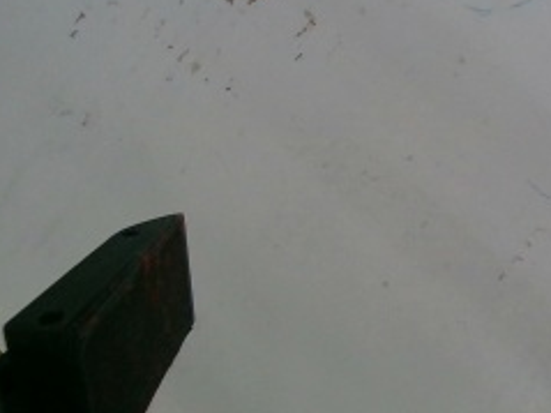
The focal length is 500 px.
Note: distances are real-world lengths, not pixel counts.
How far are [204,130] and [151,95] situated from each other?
0.113ft

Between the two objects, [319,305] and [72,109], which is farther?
[72,109]

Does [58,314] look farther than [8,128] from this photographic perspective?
No

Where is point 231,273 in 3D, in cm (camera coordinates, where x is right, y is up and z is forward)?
(-2.0, -3.2, 24.6)

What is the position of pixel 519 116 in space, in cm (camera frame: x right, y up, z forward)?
(11.5, 4.2, 22.2)

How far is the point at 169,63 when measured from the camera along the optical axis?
0.268 m

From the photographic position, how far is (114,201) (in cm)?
26.5

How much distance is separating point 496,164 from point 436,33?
0.233 ft

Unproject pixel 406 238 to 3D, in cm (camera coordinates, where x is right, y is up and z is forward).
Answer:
(6.1, -1.5, 22.7)

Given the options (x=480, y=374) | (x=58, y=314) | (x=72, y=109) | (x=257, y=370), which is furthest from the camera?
(x=72, y=109)

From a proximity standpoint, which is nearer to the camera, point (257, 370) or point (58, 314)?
point (58, 314)

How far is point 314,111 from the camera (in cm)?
24.6

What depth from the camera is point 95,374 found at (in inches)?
2.71

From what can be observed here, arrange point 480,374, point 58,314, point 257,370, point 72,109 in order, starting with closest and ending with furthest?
point 58,314, point 480,374, point 257,370, point 72,109

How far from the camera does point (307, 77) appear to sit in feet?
0.817

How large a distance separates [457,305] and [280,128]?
0.119 m

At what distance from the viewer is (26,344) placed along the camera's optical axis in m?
0.066

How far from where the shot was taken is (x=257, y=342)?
23.9cm

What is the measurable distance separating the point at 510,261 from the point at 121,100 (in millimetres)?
209

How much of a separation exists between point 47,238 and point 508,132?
233mm

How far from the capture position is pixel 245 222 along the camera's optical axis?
247 millimetres

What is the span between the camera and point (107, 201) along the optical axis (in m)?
0.266

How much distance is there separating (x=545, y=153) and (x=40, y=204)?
25.1 cm
